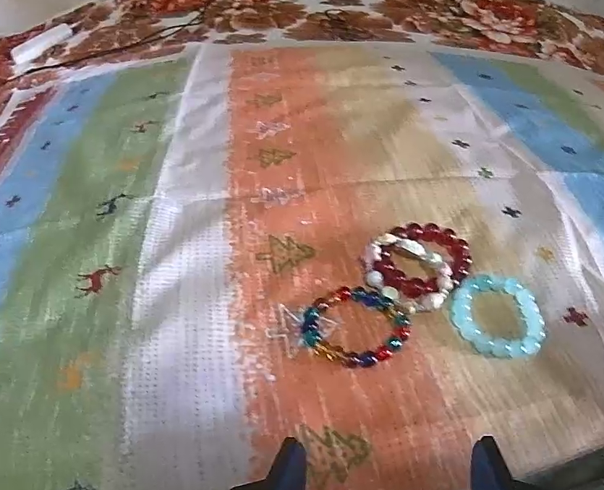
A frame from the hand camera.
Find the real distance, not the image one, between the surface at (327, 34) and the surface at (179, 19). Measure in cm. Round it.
31 centimeters
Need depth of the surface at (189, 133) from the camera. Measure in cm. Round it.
46 centimeters
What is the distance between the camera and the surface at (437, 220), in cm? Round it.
34 centimeters
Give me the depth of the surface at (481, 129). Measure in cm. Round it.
47 centimeters
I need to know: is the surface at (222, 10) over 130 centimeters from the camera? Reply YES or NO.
NO
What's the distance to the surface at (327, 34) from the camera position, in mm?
749 millimeters
